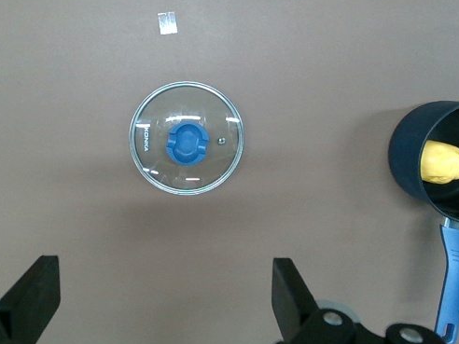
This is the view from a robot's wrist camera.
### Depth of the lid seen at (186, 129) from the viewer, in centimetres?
52.4 centimetres.

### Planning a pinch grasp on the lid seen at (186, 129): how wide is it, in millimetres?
169 millimetres.

